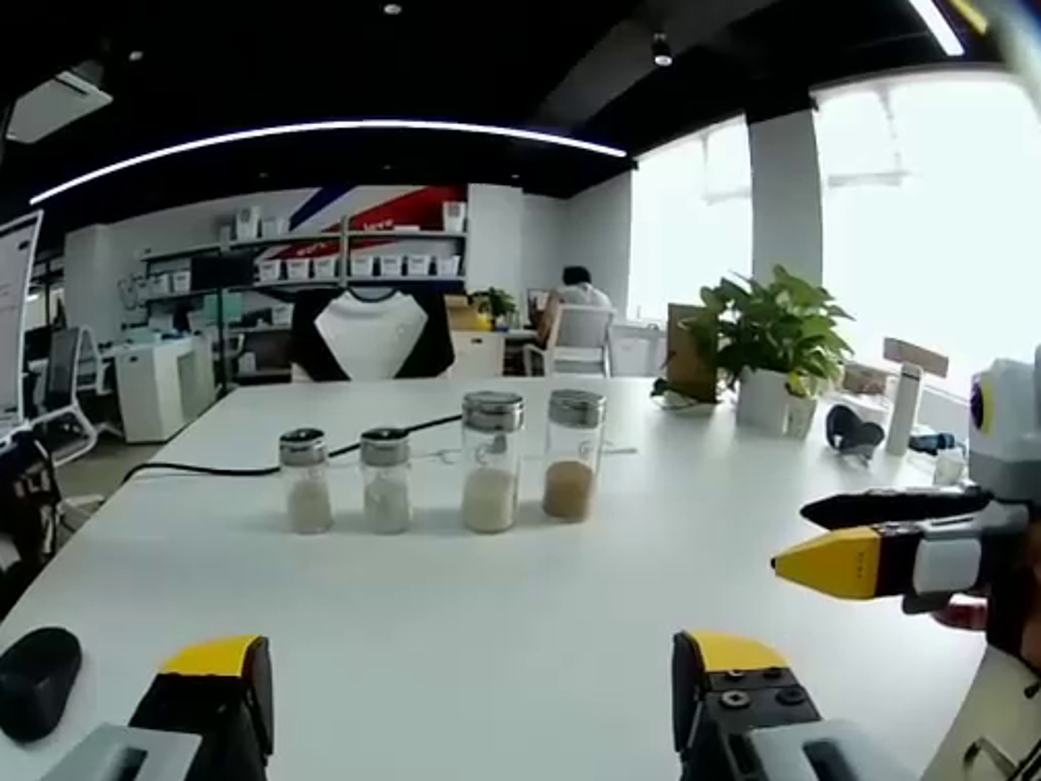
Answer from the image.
Taking x as the pixel column, increasing rightward, which object would argmin over x return: the potted plant or the tallest?
Answer:
The tallest
If an object at the centre and the potted plant were listed from left to right, would the potted plant be listed after or before the centre object?
Answer:
After
If this photo were converted to a disparity image with closer points shown lighter, which would be lighter, the potted plant or the tallest?
Answer:
The tallest
Would a depth camera at this viewpoint give the tallest a lesser depth reading than the potted plant?
Answer:
Yes
